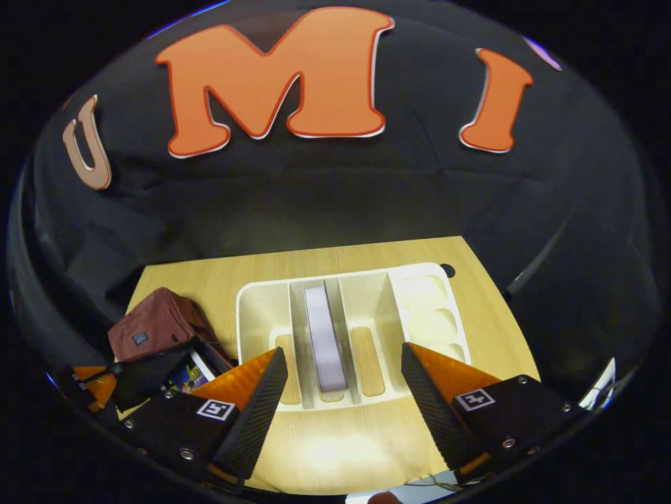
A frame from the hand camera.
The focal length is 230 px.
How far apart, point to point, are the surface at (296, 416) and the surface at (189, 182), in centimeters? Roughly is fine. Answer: 56 cm
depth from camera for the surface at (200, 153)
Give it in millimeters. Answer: 299 mm
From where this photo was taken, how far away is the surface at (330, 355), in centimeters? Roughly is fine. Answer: 21 cm
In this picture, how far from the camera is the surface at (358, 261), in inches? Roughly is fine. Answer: 25 in
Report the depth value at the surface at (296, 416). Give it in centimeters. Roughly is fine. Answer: 32 cm
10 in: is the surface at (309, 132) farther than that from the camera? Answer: yes
